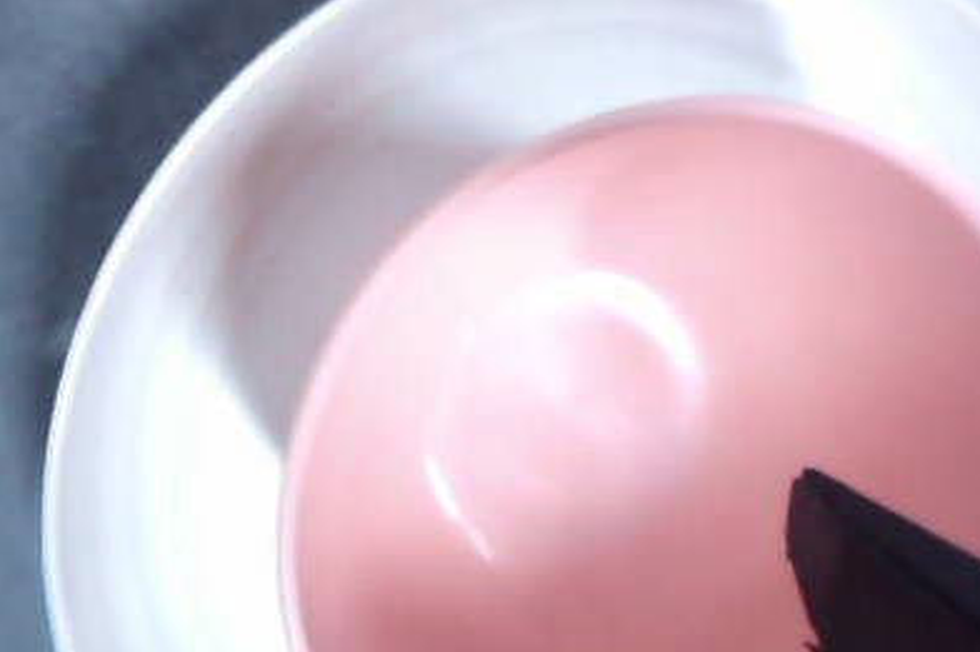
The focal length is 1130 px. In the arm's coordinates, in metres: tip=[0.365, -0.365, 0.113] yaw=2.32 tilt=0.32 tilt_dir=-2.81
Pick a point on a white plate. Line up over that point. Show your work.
White plate: pixel (551, 16)
Where the gripper would land: (333, 402)
Offset right in the image ≈ 0.037 m
Offset up in the image ≈ 0.062 m
Image right, in the arm's axes = (cos(yaw), sin(yaw)) = (cos(2.32), sin(2.32)) = (-0.681, 0.732)
Image up, in the arm's axes = (-sin(yaw), cos(yaw)) = (-0.732, -0.681)
Move = offset right × image right + offset up × image up = 0.037 × (-0.681, 0.732) + 0.062 × (-0.732, -0.681) = (-0.071, -0.015) m
Target = tip + move = (0.365, -0.365) + (-0.071, -0.015) = (0.294, -0.380) m
Length of the move = √((-0.071)² + (-0.015)²) = 0.073 m
Lined up before the move (within 0.02 m)? 0.073 ≥ 0.02, so no
